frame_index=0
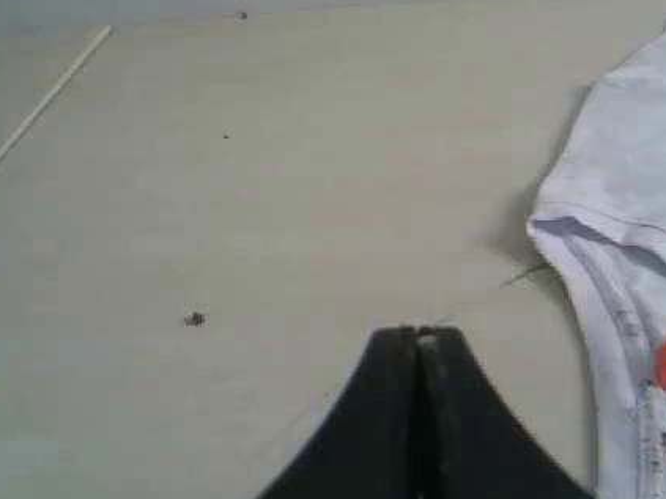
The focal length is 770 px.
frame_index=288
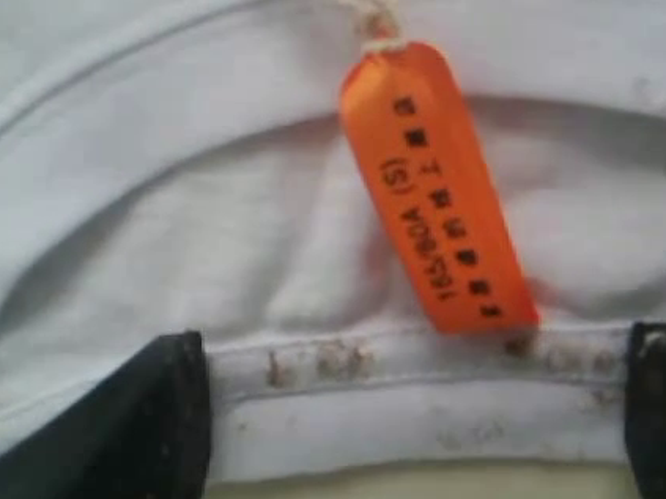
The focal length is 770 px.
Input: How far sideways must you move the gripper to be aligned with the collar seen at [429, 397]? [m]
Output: Right: 0.002 m.
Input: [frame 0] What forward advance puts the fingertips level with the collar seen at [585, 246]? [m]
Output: 0.256 m.
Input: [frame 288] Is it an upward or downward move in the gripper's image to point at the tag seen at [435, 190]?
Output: Up.
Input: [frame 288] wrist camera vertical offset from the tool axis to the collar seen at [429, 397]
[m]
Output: Down: 0.007 m.
